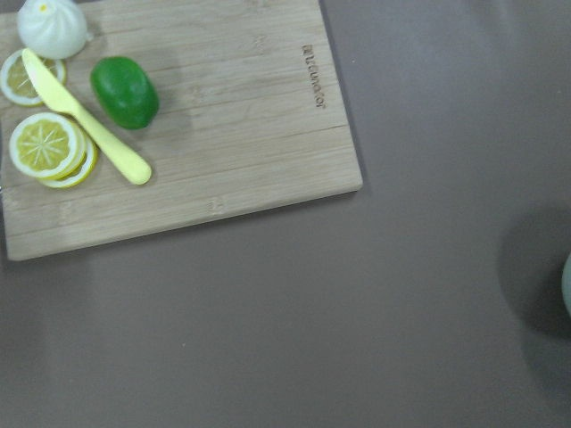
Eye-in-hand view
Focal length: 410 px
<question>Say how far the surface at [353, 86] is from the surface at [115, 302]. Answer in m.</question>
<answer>0.321 meters</answer>
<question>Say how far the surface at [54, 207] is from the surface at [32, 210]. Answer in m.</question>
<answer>0.019 meters</answer>
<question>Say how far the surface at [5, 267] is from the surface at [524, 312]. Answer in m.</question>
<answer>0.497 meters</answer>
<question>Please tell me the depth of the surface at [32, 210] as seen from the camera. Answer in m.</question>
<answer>0.371 meters</answer>
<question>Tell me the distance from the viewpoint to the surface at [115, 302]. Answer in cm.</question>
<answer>37.9 centimeters</answer>
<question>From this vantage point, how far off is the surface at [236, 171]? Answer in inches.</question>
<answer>15.6 inches</answer>
